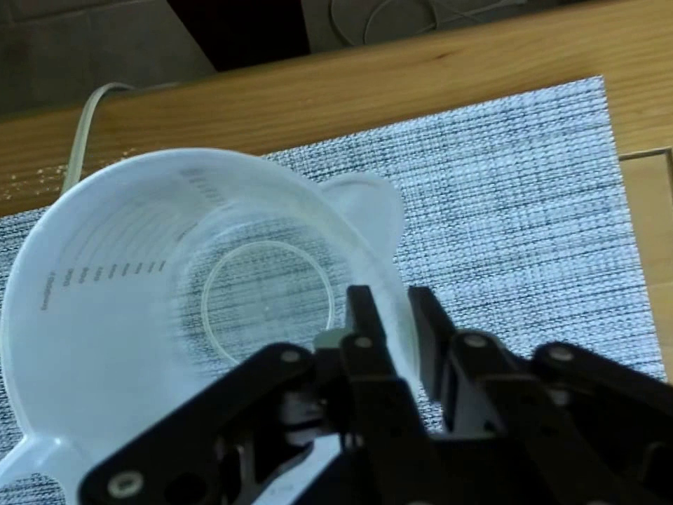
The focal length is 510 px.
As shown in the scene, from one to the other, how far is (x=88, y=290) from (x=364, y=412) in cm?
14.7

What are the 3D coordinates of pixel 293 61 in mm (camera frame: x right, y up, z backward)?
(-24, 103, -278)

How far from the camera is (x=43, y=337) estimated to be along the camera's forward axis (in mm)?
174

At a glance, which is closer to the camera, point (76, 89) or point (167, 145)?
point (167, 145)

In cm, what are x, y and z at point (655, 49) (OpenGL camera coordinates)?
(15.9, 10.2, -27.2)

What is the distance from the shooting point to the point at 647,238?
273 mm

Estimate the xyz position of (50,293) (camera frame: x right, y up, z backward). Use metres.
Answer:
(-0.102, -0.015, -0.176)

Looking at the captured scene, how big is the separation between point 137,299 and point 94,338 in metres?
0.040

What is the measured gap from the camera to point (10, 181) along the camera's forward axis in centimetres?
28.3

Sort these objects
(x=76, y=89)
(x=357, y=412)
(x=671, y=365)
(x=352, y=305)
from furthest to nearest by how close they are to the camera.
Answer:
(x=76, y=89), (x=671, y=365), (x=352, y=305), (x=357, y=412)

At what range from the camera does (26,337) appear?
0.166 metres

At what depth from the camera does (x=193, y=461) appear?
0.284 feet

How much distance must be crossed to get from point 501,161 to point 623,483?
217 millimetres

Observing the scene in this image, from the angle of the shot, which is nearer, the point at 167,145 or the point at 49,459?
the point at 49,459

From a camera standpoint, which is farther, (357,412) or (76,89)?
(76,89)

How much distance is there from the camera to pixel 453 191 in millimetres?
275

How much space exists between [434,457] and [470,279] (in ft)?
0.666

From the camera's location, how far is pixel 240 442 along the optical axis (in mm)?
97

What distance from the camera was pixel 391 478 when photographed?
0.075 m

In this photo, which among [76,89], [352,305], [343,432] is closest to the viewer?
[343,432]

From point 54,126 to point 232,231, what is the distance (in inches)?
4.71

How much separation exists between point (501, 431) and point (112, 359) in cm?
17.4

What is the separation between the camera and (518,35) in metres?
0.273
